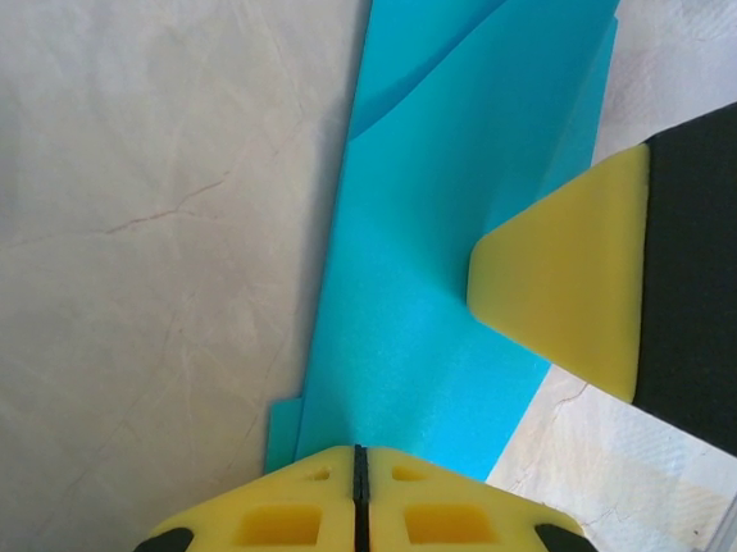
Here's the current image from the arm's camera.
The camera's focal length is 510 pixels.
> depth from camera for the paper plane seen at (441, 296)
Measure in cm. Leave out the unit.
10.4
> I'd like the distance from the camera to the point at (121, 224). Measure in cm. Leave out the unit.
6.2
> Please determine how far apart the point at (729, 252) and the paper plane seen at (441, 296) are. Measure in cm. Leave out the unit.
5.2
